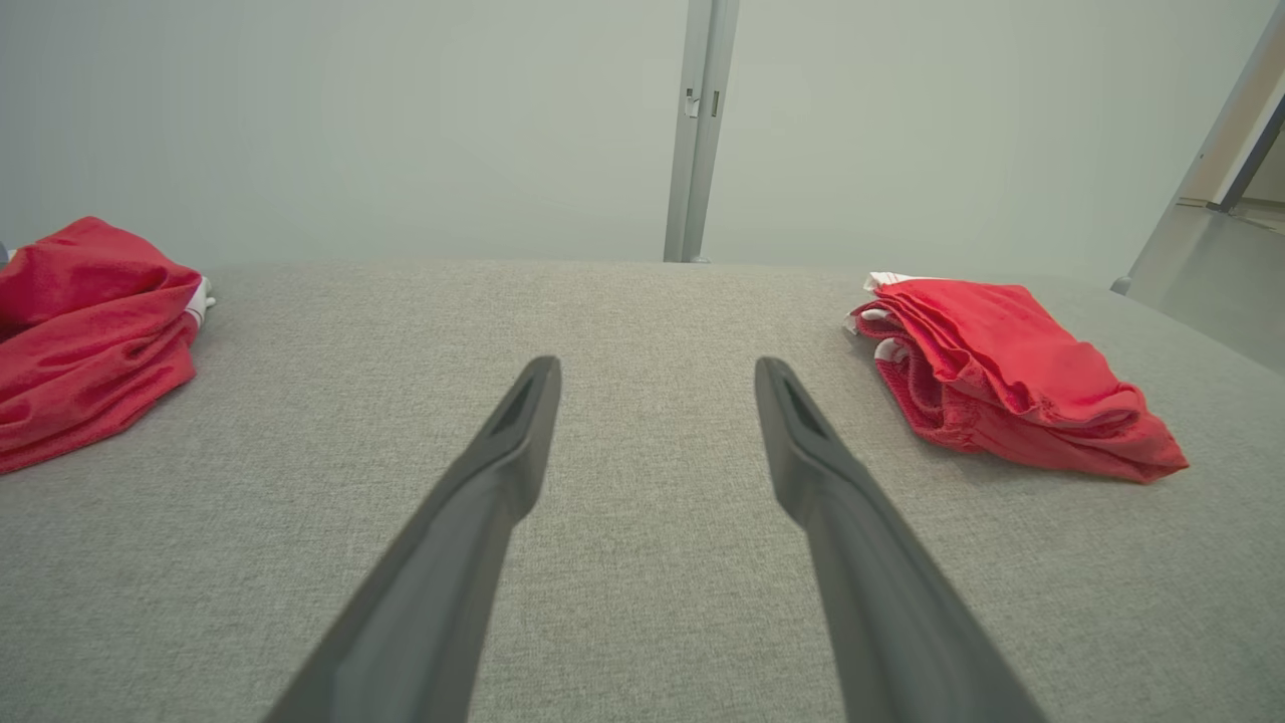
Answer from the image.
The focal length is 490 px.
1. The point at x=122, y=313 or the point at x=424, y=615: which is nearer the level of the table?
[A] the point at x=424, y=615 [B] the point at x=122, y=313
B
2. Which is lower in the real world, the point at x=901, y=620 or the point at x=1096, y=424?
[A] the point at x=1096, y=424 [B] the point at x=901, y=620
A
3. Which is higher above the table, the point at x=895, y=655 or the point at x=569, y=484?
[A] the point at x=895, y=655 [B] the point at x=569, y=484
A
